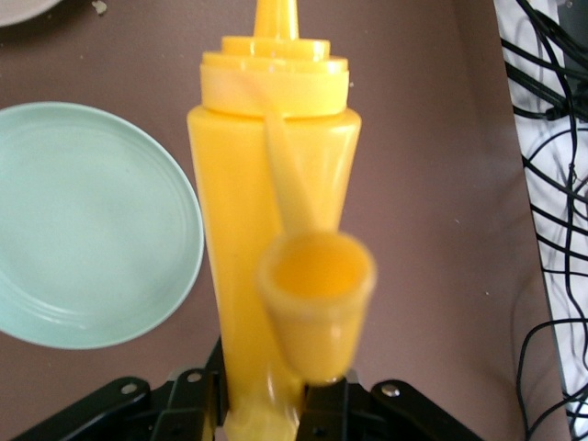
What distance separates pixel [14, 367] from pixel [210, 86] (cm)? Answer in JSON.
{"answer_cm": 37.7}
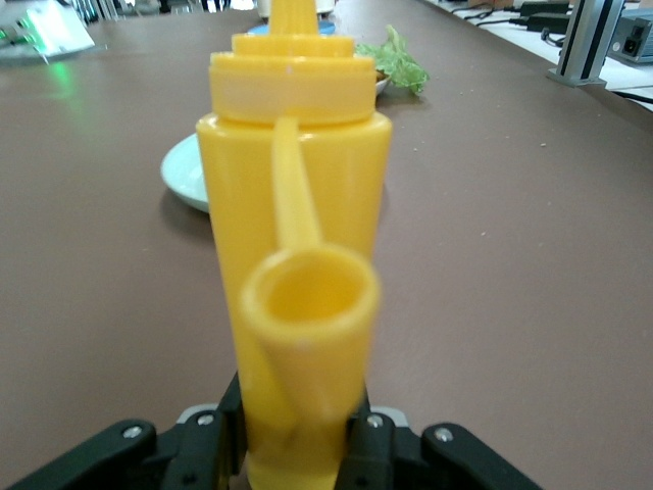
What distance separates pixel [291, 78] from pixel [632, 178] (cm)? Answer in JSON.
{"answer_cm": 36.3}
